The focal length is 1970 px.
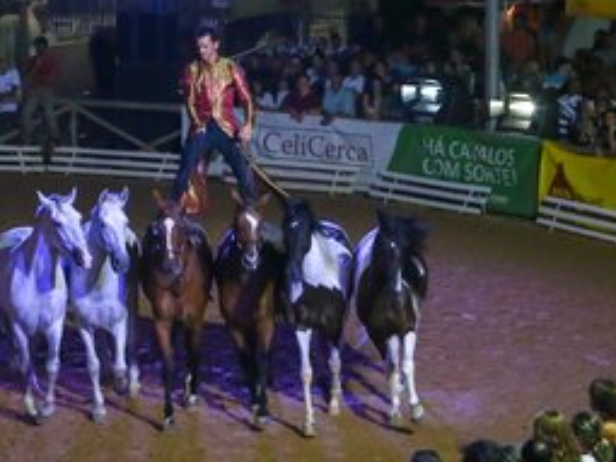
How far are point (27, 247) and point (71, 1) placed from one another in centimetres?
2495

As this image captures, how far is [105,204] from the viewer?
1578 centimetres

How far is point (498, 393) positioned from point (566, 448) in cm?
722

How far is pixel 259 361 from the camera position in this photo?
1615cm

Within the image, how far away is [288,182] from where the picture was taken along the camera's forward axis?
86.8 ft

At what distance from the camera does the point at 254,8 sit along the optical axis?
130 ft

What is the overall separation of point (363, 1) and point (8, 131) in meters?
13.0

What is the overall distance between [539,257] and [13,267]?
820 cm

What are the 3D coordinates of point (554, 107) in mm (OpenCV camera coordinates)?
(3272, -1637, 26137)

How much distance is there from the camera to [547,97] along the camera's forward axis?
2641 centimetres

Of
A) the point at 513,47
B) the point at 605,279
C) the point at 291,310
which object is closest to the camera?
the point at 291,310

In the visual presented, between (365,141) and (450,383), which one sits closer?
(450,383)

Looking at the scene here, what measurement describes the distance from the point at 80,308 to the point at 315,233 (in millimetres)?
2029

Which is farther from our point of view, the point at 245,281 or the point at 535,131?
the point at 535,131

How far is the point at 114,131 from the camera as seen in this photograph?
89.5 ft

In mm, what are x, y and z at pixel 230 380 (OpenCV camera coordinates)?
(-691, 1340, 17625)

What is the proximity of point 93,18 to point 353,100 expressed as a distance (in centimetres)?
1435

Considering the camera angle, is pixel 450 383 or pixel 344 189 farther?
pixel 344 189

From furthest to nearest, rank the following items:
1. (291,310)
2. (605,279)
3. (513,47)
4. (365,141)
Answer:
(513,47) > (365,141) > (605,279) > (291,310)

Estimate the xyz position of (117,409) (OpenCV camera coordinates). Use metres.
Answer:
(-1.61, 1.51, 16.62)

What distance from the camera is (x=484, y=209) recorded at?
24881 millimetres

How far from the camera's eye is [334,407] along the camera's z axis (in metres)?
16.5

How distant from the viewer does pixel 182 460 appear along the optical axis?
15.3m
